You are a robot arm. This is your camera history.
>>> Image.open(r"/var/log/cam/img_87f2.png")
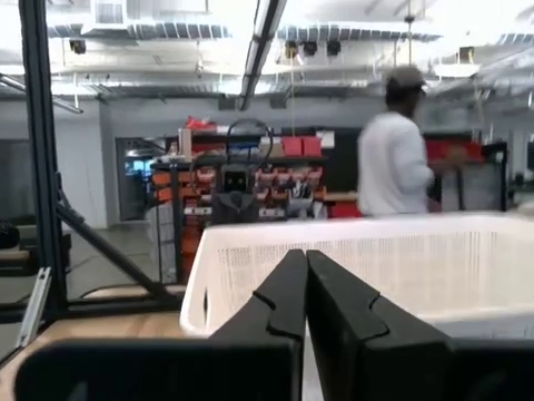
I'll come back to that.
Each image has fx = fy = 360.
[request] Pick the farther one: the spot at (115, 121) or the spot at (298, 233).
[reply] spot at (115, 121)
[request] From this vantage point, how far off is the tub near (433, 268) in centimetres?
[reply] 45.4
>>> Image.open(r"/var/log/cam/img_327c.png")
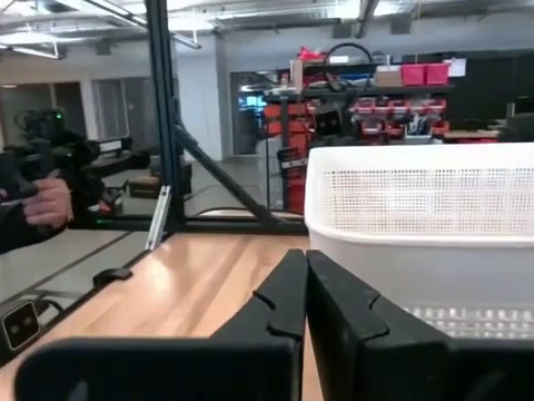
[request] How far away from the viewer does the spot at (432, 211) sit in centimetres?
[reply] 39.5
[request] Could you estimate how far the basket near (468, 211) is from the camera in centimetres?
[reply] 38.9
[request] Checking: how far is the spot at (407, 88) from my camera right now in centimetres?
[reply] 205.3
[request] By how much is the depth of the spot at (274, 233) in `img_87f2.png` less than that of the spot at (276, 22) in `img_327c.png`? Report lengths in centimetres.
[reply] 417.3
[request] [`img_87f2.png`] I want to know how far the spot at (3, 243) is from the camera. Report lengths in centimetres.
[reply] 79.8
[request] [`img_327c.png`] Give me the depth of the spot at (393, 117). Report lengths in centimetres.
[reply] 214.0
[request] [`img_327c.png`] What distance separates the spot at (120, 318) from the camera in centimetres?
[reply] 47.8
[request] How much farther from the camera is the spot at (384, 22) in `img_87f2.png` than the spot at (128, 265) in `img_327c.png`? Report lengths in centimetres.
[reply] 307.5
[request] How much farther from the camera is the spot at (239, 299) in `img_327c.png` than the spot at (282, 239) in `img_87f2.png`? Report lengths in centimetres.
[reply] 8.7
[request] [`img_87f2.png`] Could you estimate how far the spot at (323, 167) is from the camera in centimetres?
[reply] 232.5
